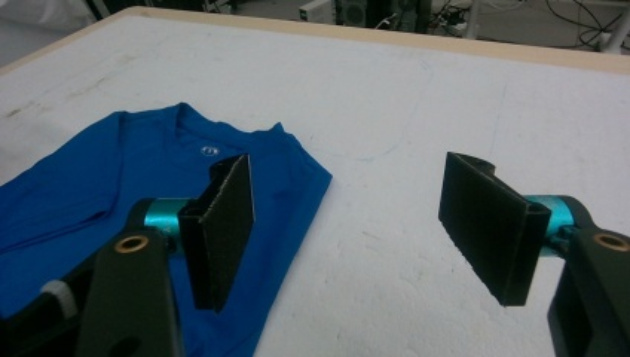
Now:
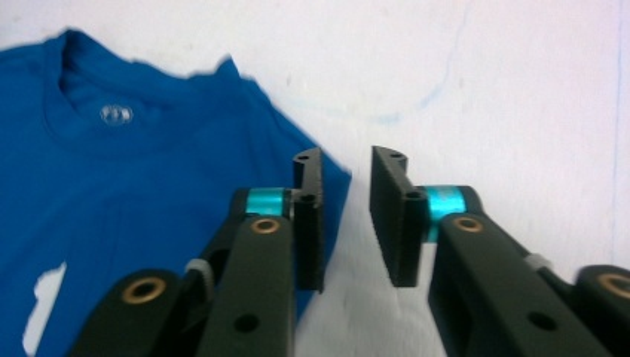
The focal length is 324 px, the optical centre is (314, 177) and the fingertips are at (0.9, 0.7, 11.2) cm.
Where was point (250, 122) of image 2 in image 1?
[290, 157]
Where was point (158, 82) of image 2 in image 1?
[233, 134]
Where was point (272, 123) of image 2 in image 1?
[302, 158]
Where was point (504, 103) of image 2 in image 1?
[431, 154]
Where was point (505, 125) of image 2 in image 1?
[431, 165]
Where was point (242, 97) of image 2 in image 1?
[286, 143]
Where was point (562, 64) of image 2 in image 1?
[464, 136]
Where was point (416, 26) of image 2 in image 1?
[387, 110]
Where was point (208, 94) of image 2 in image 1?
[265, 141]
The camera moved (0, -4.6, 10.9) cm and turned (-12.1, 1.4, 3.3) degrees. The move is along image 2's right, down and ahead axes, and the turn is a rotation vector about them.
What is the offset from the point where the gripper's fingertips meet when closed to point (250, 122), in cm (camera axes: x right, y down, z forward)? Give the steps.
Match in image 1: (290, 157)
Lens distortion: small
Without the rotation = (290, 157) rotated by (12.1, -1.4, -3.3) degrees = (278, 88)
Disparity in y = 88 - 122 = -34 px
Pixels from centre = 88 - 177 = -89 px
Depth = (focal length * move down - pixels from centre * move ahead) / disparity = (324 * (-4.6) - (-89) * 10.9) / (-34) = (-1490.4 - (-970.1)) / (-34) = -520.3 / (-34) = 15.3 cm
Right of the camera = (x - centre x) * depth / focal length = (250 - 314) * 15.3 / 324 = -3.0 cm
Down from the camera = (y - centre y) * depth / focal length = (122 - 177) * 15.3 / 324 = -2.6 cm
Offset = (right, down, depth) - fingertips = (-3.0, -2.6, 15.3) - (0.9, 0.7, 11.2) = (-3.9, -3.3, 4.1) cm
Between the fingers? no
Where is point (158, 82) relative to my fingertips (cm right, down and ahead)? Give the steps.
Match in image 1: (233, 134)
Lens distortion: small
Without the rotation = (233, 134) rotated by (12.1, -1.4, -3.3) degrees = (216, 66)
Disparity in x = 216 - 158 = 58 px
Pixels from centre = 216 - 314 = -98 px
Depth = (focal length * move right - pixels from centre * move ahead) / disparity = (324 * 0 - (-98) * 10.9) / 58 = (0 - (-1068.2)) / 58 = 1068.2 / 58 = 18.4 cm
Right of the camera = (x - centre x) * depth / focal length = (158 - 314) * 18.4 / 324 = -8.9 cm
Down from the camera = (y - centre y) * depth / focal length = (82 - 177) * 18.4 / 324 = -5.4 cm
Offset = (right, down, depth) - fingertips = (-8.9, -5.4, 18.4) - (0.9, 0.7, 11.2) = (-9.8, -6.1, 7.2) cm
Between the fingers? no
